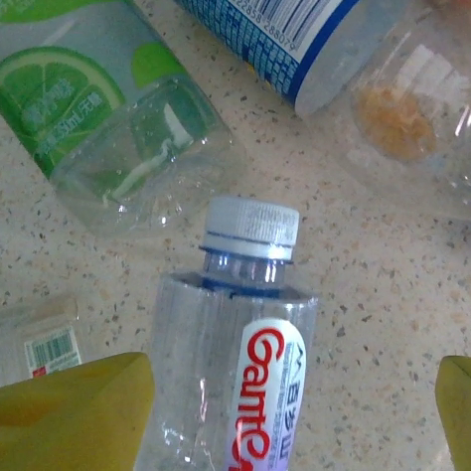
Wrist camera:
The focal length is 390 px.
(1) If this photo were mirrored side-to-side, on which side of centre would the blue-capped bottle seen at (437, 123) be: right or left?
Solution: left
(2) If the green-label bottle seen at (79, 83) were exchanged with the red-lettered label seen at (264, 382), would the green-label bottle seen at (79, 83) have to travel rightward in the camera's view?
Solution: yes
(3) When the gripper slides sideways to push the green-label bottle seen at (79, 83), which side of the gripper leads, left or right, from the camera's view?
Solution: left
(4) Tapping the blue-capped bottle seen at (437, 123) on its right side as the camera sees it: will that move the blue-capped bottle seen at (437, 123) away from the red-lettered label seen at (264, 382)?
Solution: no
